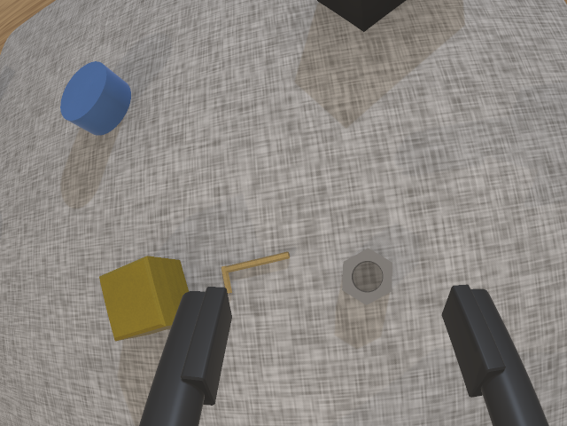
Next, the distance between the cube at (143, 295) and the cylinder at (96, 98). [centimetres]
11.2
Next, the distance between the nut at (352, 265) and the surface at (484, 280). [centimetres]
5.7
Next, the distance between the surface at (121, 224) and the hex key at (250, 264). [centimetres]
7.9
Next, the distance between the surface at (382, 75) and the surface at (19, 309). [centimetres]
27.0
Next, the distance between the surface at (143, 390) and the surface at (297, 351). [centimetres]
8.7
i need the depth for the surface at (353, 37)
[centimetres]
16.2
